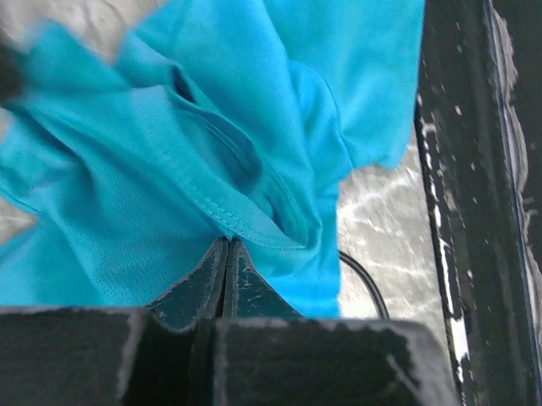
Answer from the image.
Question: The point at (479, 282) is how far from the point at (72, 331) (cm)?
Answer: 30.1 cm

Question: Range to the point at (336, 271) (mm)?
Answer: 239 mm

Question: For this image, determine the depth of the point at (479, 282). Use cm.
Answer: 27.5 cm

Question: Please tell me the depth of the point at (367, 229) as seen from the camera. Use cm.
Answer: 25.9 cm

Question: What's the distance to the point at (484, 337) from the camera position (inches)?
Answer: 10.9 in

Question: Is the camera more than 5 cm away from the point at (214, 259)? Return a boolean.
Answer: True

